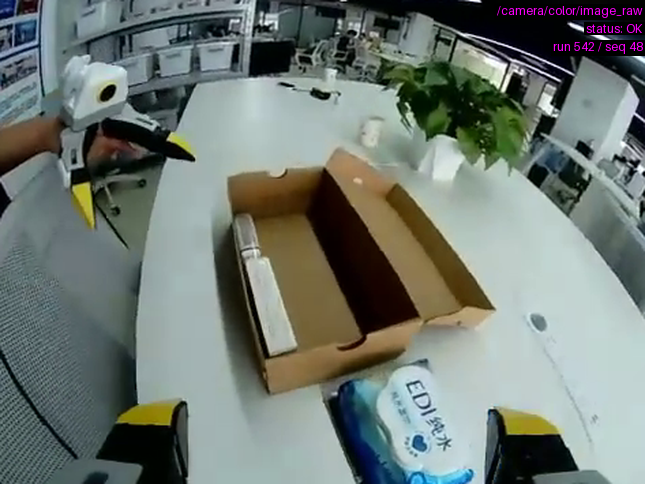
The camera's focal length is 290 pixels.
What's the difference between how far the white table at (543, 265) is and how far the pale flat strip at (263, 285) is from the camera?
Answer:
0.215 metres
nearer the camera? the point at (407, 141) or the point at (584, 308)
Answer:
the point at (584, 308)
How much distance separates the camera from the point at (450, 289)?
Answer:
0.390 metres
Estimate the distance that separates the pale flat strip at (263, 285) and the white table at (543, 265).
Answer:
0.593 metres
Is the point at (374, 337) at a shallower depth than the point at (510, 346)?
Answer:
yes
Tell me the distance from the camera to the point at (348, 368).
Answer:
0.276 metres
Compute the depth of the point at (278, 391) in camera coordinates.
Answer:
0.266 metres
